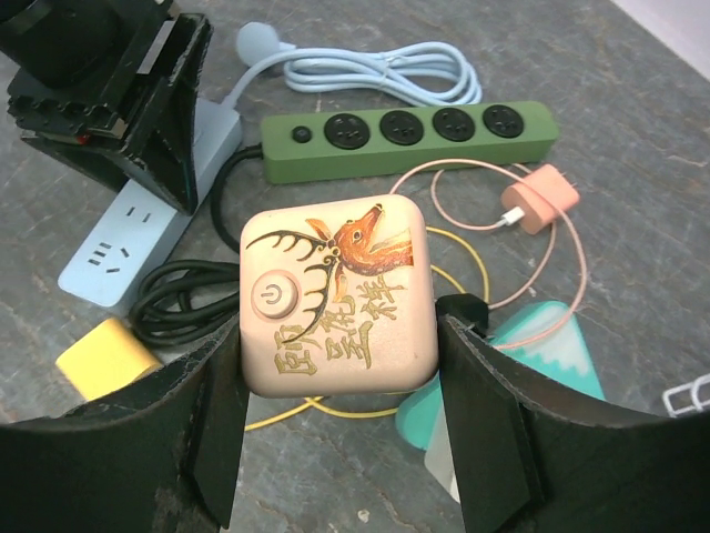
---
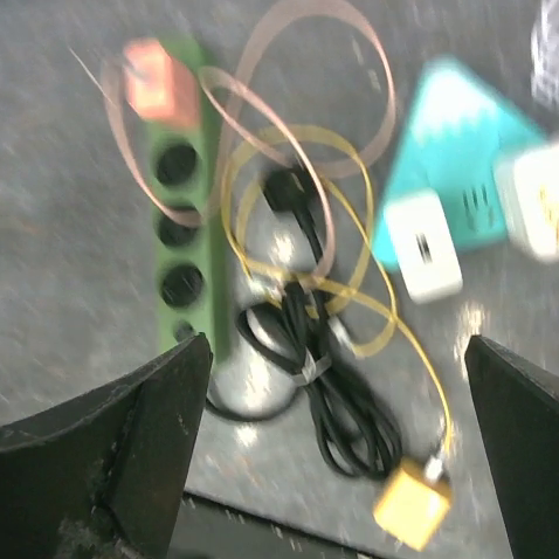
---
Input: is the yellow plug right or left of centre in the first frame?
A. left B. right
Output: A
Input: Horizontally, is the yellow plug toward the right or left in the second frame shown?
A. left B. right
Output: B
